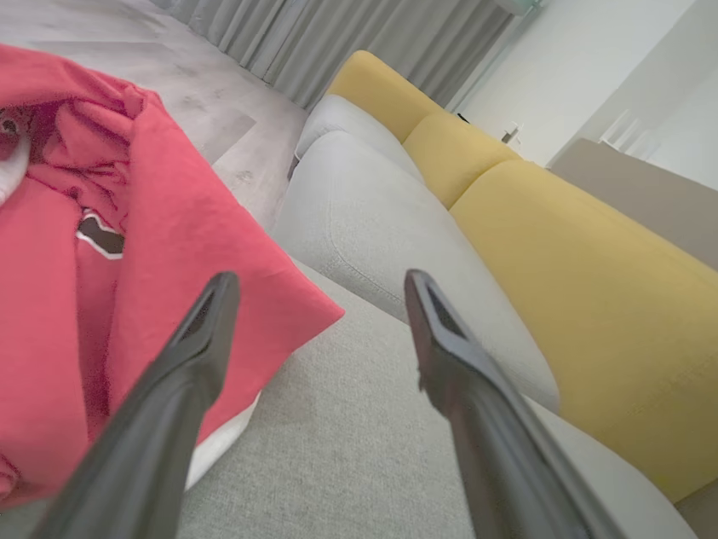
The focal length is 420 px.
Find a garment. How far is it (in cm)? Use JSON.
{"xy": [89, 224], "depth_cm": 18.5}
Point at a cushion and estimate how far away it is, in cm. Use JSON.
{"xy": [365, 226], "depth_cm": 75.3}
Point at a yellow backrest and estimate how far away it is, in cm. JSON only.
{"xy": [452, 149], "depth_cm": 196.2}
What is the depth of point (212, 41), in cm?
329.0
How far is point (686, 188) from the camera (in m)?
1.183
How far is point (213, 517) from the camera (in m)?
0.179
